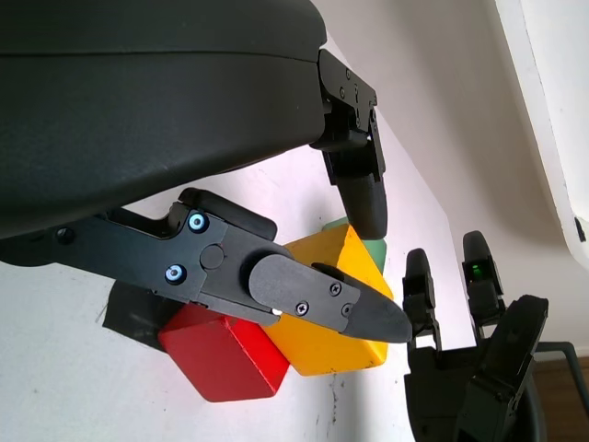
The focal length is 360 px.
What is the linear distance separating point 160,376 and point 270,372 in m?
0.054

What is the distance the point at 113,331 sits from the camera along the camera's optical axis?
6.42 inches

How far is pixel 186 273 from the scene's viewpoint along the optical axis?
79 millimetres

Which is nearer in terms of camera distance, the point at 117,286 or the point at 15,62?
the point at 15,62

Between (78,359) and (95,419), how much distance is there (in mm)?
25

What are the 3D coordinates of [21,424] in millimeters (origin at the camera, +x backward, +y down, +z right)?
(-128, 74, -97)

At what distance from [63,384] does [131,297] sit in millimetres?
45

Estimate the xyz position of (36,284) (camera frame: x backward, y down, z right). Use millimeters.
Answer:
(-143, 27, -103)

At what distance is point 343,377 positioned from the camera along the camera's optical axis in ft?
1.021

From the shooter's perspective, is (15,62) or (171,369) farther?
(171,369)

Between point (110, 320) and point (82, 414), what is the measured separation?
3.8 centimetres

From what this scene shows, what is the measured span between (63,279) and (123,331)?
0.036m

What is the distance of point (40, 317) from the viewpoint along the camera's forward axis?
0.463ft

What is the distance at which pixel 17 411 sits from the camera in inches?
5.04

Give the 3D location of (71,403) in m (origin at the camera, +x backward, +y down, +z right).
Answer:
(-0.142, 0.074, -0.088)

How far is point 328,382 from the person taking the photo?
29.0 centimetres

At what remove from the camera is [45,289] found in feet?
0.477

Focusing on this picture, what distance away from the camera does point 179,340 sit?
17.4cm

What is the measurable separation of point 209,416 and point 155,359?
0.046 m

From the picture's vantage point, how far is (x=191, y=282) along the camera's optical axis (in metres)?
0.080

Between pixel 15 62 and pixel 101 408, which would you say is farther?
pixel 101 408
